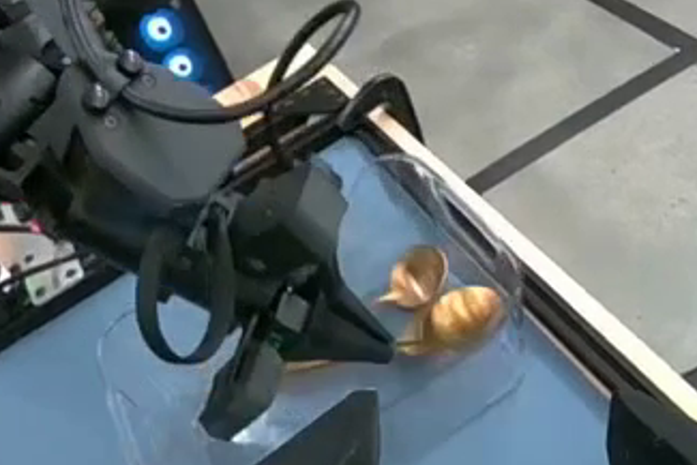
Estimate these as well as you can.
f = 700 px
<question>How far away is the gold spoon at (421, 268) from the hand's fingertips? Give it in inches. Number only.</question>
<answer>17.1</answer>
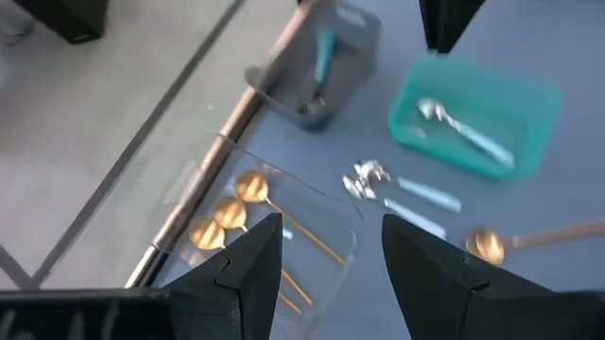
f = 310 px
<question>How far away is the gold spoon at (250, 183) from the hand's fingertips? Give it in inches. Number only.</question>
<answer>14.9</answer>
